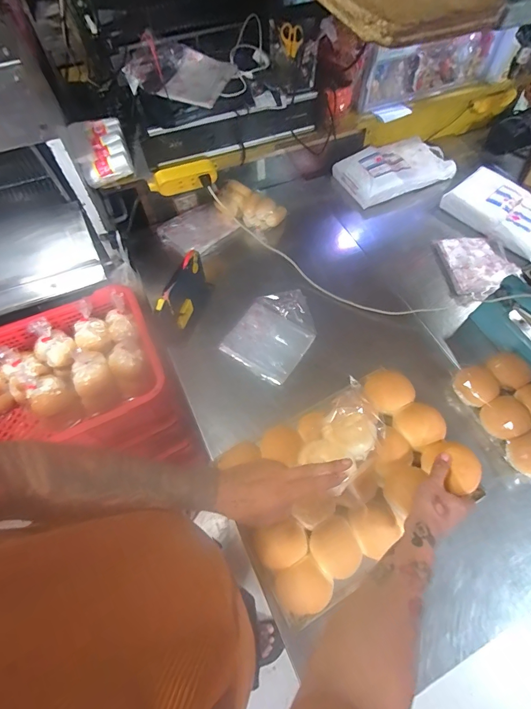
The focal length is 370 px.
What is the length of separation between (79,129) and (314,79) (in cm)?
57.8

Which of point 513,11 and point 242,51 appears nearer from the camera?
point 513,11

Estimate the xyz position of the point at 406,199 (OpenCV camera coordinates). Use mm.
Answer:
(452, -495, 1161)

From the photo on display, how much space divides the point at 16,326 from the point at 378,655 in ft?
3.377

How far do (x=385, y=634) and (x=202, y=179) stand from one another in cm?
94.9

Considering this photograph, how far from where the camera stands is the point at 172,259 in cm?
105.7

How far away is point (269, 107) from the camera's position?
2.891 feet

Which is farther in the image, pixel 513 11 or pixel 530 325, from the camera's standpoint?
pixel 530 325

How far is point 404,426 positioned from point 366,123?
34.19 inches

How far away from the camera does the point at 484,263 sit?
95.2 cm

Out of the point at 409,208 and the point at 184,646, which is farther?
the point at 409,208

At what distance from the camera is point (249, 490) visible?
0.480 meters

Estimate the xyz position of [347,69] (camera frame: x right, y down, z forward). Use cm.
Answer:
(20.3, -70.2, 89.5)

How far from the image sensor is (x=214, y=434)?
863 mm

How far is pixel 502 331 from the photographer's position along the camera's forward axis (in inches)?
34.18

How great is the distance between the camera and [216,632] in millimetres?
373

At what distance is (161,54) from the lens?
82.0 centimetres

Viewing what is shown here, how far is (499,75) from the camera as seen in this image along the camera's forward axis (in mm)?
1075

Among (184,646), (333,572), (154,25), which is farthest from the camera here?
(154,25)

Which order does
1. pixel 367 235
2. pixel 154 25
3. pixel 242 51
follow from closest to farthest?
pixel 154 25, pixel 242 51, pixel 367 235

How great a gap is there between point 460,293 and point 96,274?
968 mm

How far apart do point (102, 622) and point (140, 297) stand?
897mm

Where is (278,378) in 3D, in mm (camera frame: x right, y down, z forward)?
(31, 56, 854)
